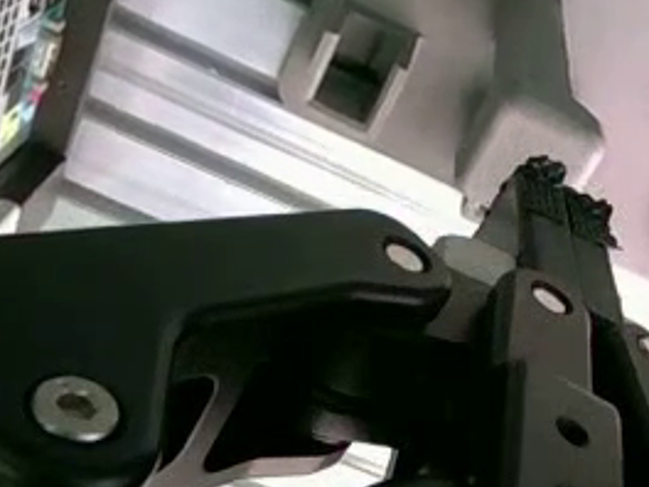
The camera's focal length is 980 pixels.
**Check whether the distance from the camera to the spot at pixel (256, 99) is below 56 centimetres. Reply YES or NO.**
YES

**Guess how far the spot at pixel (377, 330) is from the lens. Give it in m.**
0.109 metres

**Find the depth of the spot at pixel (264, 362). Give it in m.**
0.104 metres

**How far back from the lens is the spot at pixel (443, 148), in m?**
0.382 metres

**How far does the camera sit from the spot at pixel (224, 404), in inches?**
4.1 inches

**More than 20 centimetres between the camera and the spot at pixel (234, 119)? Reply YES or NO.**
YES

